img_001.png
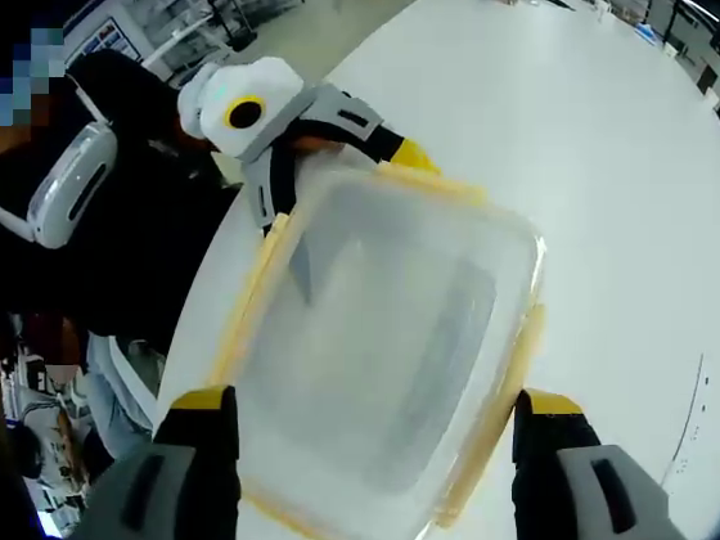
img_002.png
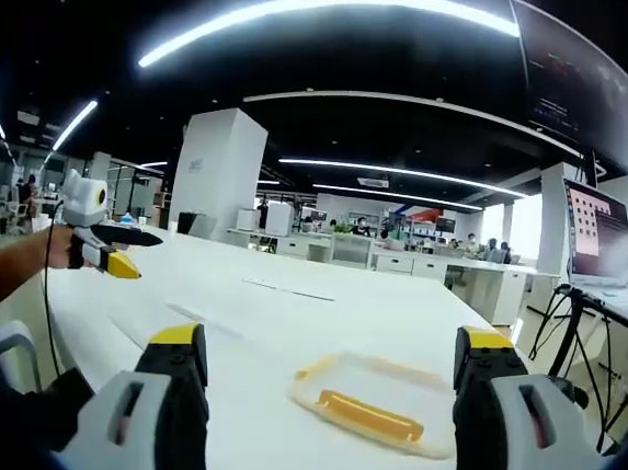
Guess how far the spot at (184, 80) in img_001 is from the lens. The photo places the spot at (184, 80) in img_001 at a depth of 130 millimeters.
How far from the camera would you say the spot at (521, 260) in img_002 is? The spot at (521, 260) in img_002 sits 3724 millimeters from the camera.
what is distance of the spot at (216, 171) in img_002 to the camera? Looking through the camera, the spot at (216, 171) in img_002 is about 3079 millimeters away.
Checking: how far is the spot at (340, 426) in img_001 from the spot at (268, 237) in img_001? The spot at (340, 426) in img_001 and the spot at (268, 237) in img_001 sit about 142 millimeters from each other.
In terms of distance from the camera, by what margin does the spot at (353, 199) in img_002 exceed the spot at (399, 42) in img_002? Relative to the camera, the spot at (353, 199) in img_002 is deeper than the spot at (399, 42) in img_002 by 3711 millimeters.
